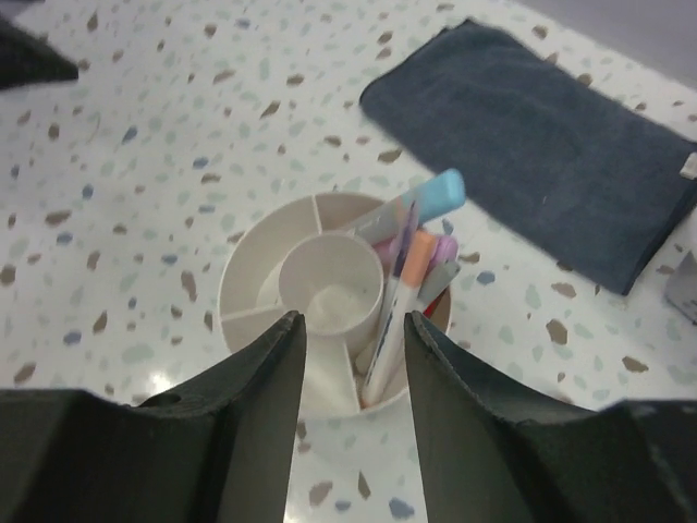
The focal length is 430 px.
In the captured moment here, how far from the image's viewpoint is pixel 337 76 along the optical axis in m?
0.453

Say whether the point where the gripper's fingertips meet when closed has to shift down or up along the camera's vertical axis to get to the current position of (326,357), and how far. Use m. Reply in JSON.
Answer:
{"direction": "down", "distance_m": 0.037}

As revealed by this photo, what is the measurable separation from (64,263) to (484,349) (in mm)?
381

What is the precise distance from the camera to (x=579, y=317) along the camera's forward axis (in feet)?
1.146

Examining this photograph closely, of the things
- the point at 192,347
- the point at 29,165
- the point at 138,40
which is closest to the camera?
the point at 192,347

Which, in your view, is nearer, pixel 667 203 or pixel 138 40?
pixel 667 203

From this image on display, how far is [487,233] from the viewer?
380 mm

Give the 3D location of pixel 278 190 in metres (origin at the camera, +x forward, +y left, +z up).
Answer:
(0.407, 0.075, 0.074)

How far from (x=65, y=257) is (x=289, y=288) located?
0.273 m

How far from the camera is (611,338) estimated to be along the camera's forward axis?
0.342 metres

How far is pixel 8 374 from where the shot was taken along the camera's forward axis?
35.6cm

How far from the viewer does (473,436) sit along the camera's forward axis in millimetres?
64

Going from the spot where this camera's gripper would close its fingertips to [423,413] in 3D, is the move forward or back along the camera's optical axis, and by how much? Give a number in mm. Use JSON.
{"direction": "back", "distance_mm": 39}

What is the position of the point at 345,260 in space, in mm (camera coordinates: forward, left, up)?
(258, 7, 4)

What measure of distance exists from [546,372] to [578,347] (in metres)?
0.035

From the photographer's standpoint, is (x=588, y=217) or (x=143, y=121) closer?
(x=588, y=217)

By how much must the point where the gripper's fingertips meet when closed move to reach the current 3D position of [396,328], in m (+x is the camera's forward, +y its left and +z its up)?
(0.100, -0.025, -0.017)

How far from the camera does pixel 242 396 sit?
76mm

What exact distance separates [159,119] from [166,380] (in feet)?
0.890

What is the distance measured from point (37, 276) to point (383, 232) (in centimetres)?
32.9

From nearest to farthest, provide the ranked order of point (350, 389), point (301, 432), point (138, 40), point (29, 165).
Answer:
point (350, 389) < point (301, 432) < point (29, 165) < point (138, 40)

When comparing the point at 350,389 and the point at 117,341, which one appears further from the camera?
the point at 117,341

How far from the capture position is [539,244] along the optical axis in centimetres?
36.9

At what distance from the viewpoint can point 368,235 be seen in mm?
292

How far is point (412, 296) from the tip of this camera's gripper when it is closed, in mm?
99

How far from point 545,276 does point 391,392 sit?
0.190 m

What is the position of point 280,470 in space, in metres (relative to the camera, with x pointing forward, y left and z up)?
(0.107, 0.019, -0.051)
